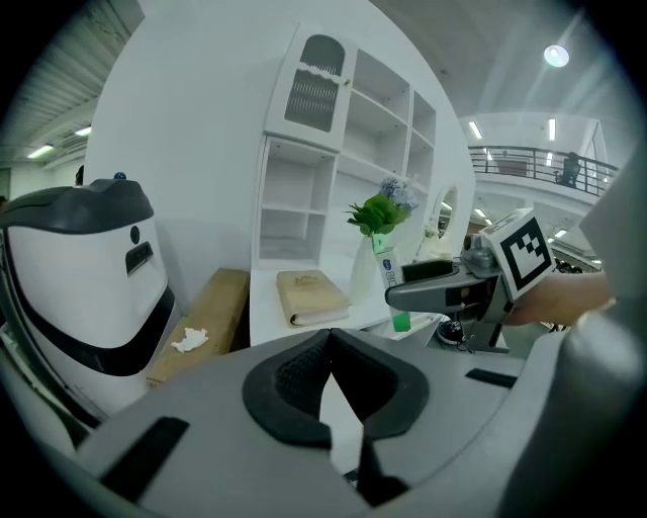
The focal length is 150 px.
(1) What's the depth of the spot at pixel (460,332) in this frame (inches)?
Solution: 48in
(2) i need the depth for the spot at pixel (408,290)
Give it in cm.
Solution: 14cm
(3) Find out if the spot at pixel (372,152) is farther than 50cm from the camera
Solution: yes
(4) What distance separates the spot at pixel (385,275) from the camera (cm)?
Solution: 17cm
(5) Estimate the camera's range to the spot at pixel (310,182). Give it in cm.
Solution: 77cm
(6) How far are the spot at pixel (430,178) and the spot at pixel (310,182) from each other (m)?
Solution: 0.79m
